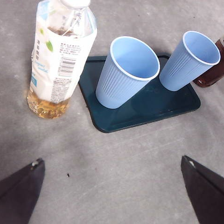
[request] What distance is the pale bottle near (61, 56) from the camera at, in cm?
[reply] It's roughly 22.1cm from the lens.
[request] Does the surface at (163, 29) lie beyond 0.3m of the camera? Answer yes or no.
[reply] Yes
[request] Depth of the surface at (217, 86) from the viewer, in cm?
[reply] About 54.7cm from the camera.
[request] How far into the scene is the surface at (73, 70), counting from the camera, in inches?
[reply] Maybe 9.6in.
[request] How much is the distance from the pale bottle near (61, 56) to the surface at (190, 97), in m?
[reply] Looks like 0.348m.
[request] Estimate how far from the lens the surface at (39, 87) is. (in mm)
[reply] About 274mm.
